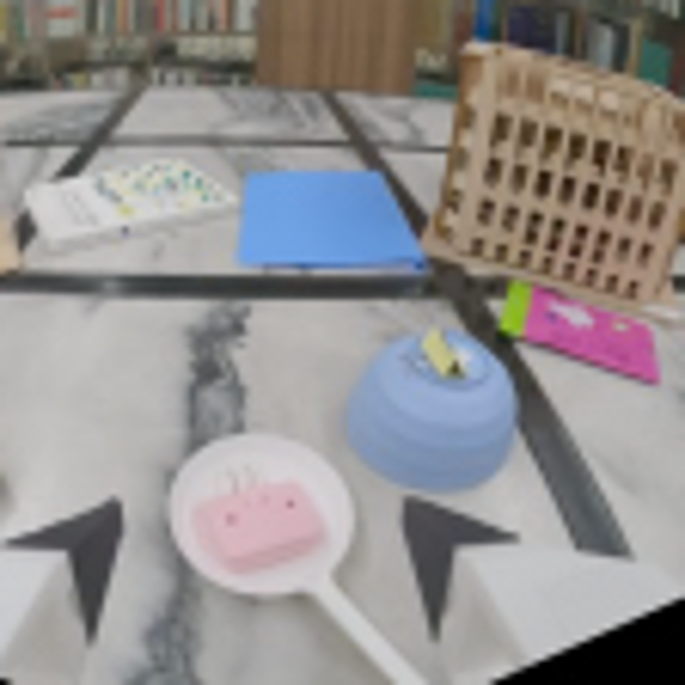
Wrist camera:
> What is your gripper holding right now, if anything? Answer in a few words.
Nothing
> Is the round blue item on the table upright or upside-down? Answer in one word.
Upside-down
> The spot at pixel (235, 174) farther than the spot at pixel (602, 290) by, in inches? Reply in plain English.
9.2in farther.
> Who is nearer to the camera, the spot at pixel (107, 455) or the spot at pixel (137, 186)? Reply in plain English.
the spot at pixel (107, 455)
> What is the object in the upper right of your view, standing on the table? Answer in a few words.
A beige slotted basket
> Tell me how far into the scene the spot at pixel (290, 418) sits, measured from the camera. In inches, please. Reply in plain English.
17.5in from the camera.
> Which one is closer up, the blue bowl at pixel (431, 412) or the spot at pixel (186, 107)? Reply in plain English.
The blue bowl at pixel (431, 412).
